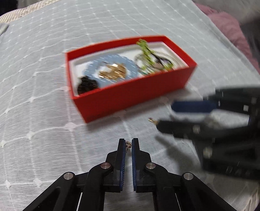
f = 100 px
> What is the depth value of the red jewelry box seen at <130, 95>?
14.9 cm
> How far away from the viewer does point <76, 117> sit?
15.7 cm
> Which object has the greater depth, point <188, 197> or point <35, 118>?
Point <35, 118>
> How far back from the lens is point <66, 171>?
11.4 cm
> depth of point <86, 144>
13.8 cm
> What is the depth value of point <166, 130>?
12.2 cm
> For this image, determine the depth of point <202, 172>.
12.3 cm
